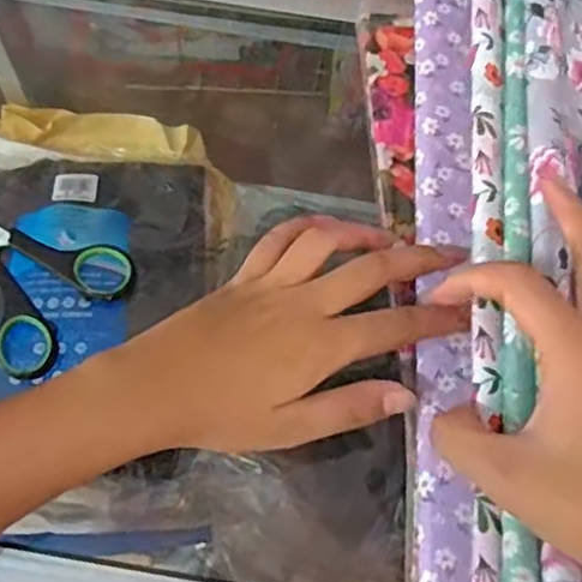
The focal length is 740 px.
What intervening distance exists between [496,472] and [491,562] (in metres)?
0.039

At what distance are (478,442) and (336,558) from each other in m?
0.215

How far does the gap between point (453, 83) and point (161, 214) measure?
0.271 m

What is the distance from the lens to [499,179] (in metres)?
0.353

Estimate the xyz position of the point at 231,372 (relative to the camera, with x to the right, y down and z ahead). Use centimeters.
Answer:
(-2.7, 3.4, 32.9)

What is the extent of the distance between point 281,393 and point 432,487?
0.254ft

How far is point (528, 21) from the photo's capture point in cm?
37.7

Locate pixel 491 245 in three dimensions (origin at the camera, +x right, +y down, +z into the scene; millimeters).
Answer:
(92, -22, 341)

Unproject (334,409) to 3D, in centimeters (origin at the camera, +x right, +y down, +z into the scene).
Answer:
(1.8, 5.0, 33.1)

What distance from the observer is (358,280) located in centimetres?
34.0

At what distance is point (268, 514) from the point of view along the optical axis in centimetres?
45.9

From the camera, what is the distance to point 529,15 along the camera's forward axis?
378 millimetres

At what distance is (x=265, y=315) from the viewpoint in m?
0.333

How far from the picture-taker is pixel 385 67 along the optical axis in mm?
447

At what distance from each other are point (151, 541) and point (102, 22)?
64.3cm

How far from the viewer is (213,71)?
0.971 meters

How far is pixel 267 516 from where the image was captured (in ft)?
1.507
